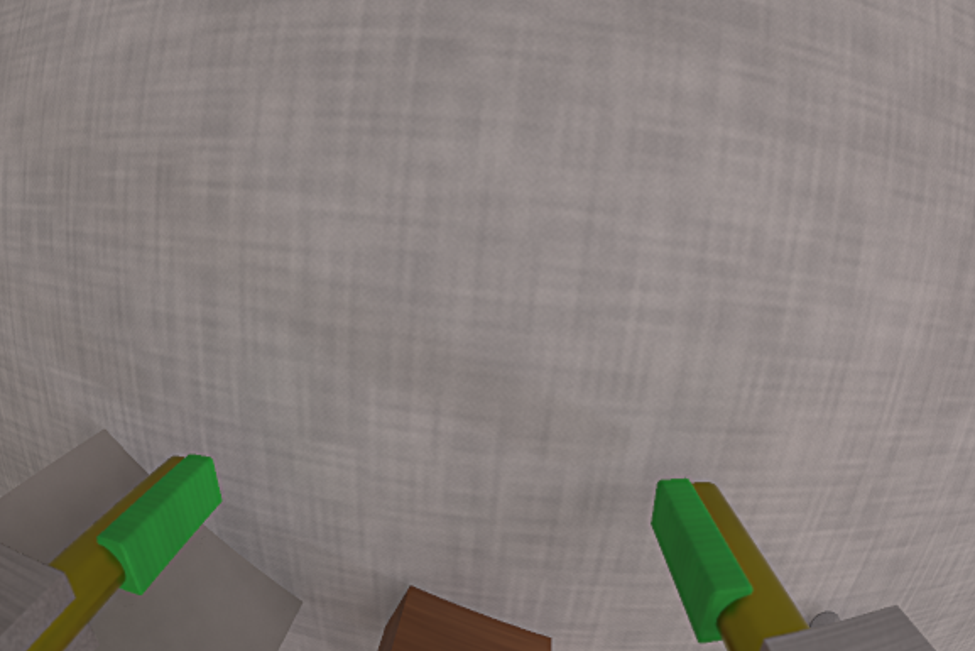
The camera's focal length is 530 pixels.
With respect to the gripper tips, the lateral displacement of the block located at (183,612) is 6 centimeters left.
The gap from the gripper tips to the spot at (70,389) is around 12 centimeters.
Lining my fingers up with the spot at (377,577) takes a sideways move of 2 centimeters left.
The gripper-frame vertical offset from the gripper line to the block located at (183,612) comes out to 3 centimeters down.
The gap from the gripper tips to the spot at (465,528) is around 2 centimeters.
